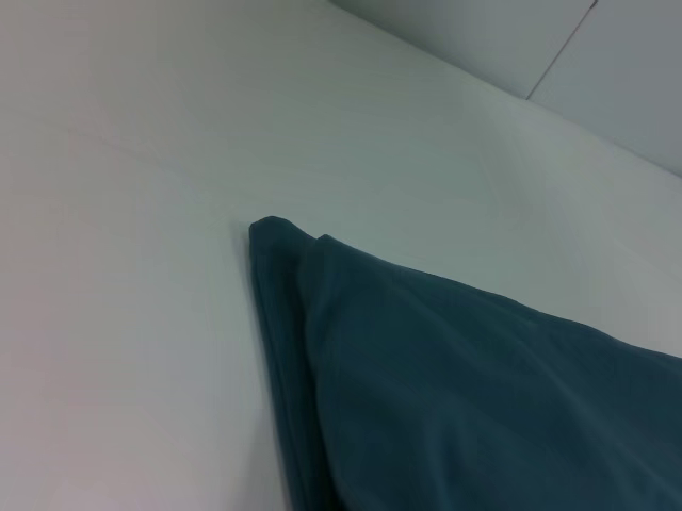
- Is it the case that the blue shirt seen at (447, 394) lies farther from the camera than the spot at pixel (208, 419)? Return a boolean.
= True
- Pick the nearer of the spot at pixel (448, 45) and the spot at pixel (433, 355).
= spot at pixel (433, 355)
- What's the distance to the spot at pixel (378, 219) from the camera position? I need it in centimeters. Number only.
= 43.5
